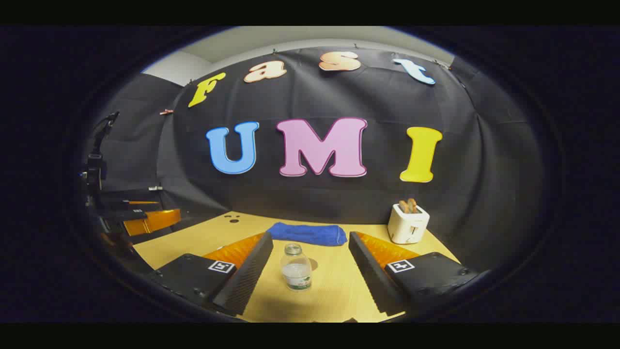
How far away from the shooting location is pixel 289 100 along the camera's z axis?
0.595m

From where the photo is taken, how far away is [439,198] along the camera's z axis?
58.2 centimetres

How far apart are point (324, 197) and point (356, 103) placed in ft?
1.632

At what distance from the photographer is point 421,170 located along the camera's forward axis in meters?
0.575

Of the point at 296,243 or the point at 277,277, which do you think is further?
the point at 296,243

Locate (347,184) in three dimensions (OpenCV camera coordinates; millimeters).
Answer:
(160, 33, 670)

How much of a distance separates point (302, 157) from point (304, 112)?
0.742 feet

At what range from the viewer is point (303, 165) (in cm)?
67.6

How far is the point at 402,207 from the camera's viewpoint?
0.554m

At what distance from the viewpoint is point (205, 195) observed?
81.2 centimetres

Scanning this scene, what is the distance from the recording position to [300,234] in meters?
0.632

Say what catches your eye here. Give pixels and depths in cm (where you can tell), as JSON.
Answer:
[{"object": "white toaster", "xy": [409, 223], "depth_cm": 45.7}, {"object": "water bottle", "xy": [296, 268]}, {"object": "light wooden table", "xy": [334, 295]}, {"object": "folded blue towel", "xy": [307, 233], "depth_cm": 64.3}]

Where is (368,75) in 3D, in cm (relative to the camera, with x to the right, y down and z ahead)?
(25.5, -51.6, 49.9)

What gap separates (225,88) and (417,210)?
117.9 centimetres

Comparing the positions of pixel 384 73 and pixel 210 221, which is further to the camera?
pixel 210 221

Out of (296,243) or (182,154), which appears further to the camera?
(182,154)

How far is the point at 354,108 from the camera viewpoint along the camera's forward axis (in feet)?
1.865

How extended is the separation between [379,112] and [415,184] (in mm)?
406
